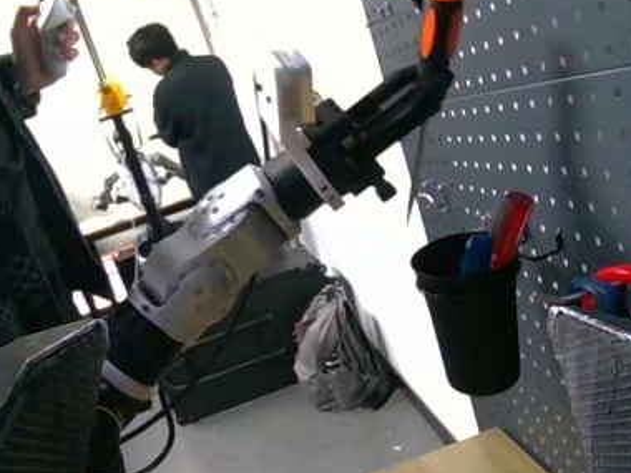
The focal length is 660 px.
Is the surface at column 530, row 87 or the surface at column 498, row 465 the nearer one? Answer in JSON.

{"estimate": "surface at column 530, row 87"}

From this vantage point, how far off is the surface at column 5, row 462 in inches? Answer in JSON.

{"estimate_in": 2.5}

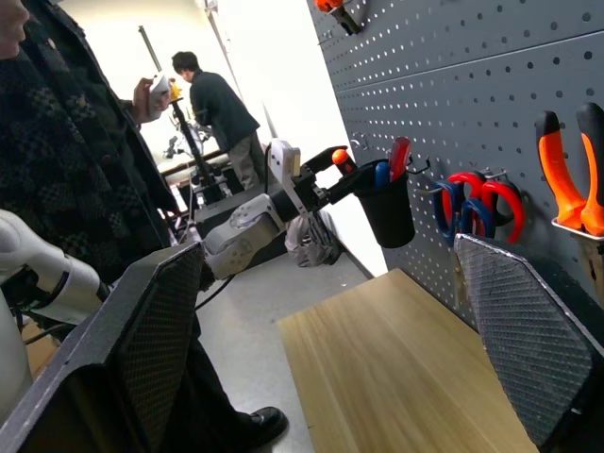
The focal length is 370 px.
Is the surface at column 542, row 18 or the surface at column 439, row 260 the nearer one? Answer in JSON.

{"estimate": "surface at column 542, row 18"}

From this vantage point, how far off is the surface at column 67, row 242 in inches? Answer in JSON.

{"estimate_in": 25.7}

